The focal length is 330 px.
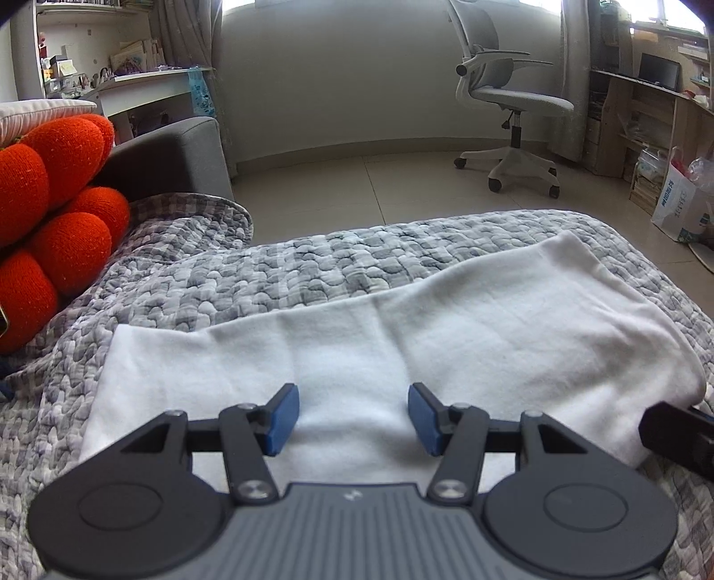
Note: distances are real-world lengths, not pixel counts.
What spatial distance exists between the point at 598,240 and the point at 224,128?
6.385 feet

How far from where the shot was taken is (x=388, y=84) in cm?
161.5

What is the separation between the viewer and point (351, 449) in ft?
0.458

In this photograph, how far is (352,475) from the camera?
0.132 meters

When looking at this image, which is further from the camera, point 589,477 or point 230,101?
point 230,101

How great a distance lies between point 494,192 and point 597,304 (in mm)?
1401

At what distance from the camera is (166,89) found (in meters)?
1.003

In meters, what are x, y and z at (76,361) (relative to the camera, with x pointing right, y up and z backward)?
(-0.236, -0.040, -0.212)

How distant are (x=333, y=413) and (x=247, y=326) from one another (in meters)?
0.087

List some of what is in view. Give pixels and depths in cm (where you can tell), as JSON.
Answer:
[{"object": "grey quilted cover", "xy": [312, 272], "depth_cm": 27.6}, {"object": "white garment", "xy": [491, 338], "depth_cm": 18.1}, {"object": "orange ball cushion", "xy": [64, 196]}, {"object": "paper bag", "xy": [678, 205]}, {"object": "office chair", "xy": [512, 116], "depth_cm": 126.8}]

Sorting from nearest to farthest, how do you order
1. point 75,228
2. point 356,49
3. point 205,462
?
point 205,462
point 75,228
point 356,49

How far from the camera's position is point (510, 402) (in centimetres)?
14.7

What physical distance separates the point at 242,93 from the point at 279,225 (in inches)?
40.36

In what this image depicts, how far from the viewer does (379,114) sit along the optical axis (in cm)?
174.2

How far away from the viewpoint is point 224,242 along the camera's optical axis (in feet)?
1.615

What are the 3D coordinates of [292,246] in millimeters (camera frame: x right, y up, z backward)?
(-61, 69, -330)

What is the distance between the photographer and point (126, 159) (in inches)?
16.78

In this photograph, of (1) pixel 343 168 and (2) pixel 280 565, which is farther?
(1) pixel 343 168
